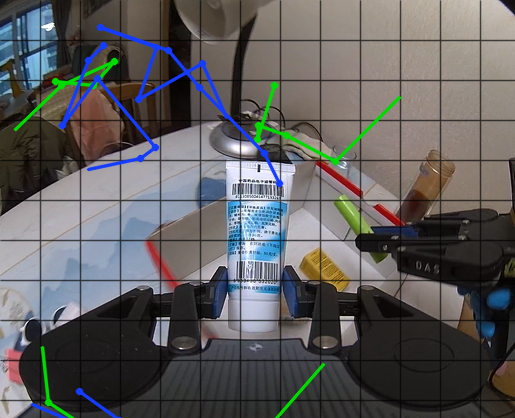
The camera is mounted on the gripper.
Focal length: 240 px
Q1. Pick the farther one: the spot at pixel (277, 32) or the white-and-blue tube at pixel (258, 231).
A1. the spot at pixel (277, 32)

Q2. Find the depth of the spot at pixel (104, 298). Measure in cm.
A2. 28.2cm

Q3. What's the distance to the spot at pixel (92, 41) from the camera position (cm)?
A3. 202.0cm

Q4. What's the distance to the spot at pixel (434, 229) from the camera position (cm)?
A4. 18.4cm

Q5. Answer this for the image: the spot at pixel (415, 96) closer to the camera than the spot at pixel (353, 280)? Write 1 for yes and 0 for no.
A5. 0

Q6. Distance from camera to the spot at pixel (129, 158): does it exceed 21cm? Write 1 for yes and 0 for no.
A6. 1

